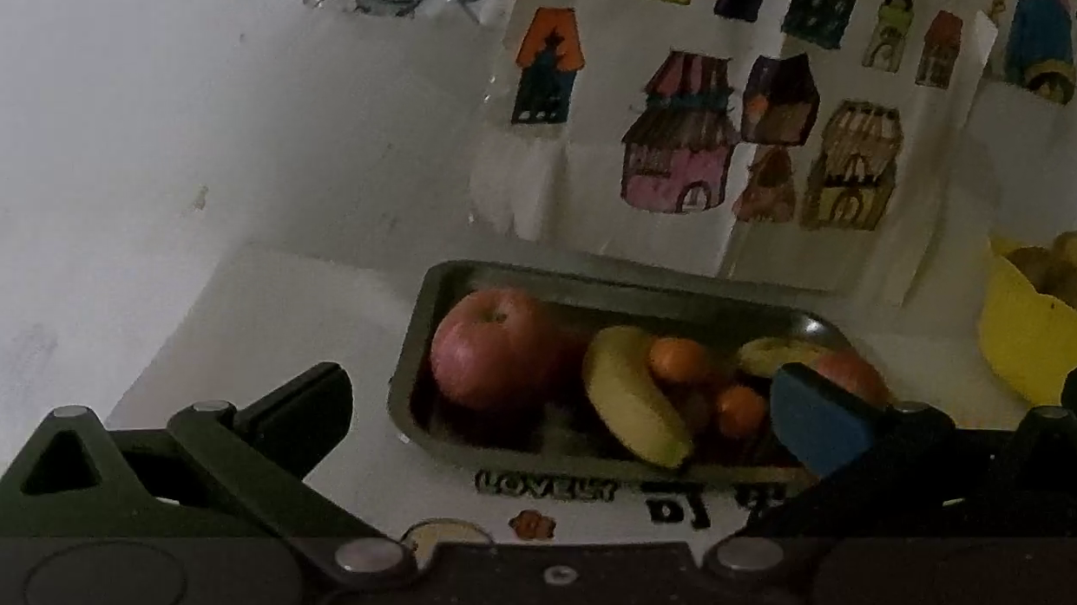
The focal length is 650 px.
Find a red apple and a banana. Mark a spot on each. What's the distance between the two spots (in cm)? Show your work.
Red apple: pixel (498, 348), depth ≈ 31.1 cm
Banana: pixel (633, 407), depth ≈ 30.1 cm
Gap across the image ≈ 7.0 cm
Depth gap = 31.1 − 30.1 = 1.0 cm
Straight-line distance = √(gap across the image² + depth gap²) = √(7.0² + 1.0²) = 7.1 cm
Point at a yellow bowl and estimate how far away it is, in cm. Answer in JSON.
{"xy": [1033, 336], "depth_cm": 38.3}
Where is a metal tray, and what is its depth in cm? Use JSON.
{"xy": [719, 321], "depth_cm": 47.1}
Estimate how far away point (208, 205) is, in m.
0.436
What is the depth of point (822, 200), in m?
0.463
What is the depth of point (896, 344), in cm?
48.8
